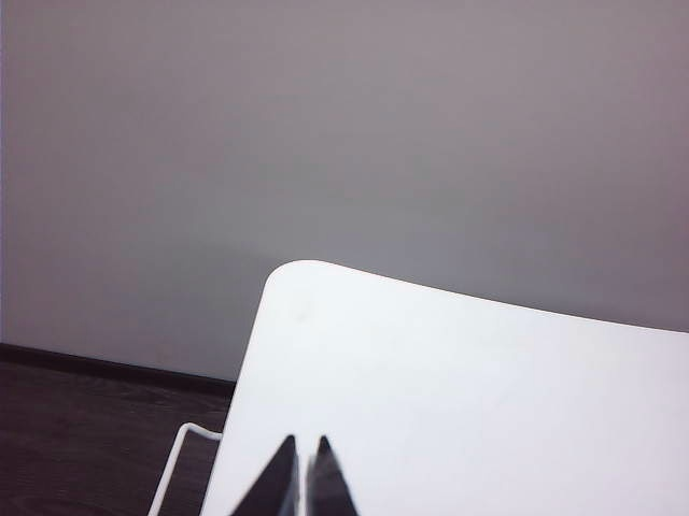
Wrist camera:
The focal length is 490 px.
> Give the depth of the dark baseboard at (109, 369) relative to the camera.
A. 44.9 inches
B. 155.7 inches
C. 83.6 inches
A
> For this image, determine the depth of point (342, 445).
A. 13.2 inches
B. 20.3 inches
A
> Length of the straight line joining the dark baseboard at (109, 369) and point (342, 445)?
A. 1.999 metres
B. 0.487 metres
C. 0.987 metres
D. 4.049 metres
C
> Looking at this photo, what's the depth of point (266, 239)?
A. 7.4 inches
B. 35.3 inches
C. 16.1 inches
B
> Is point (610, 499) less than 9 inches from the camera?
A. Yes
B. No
B
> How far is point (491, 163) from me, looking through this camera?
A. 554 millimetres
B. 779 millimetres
B
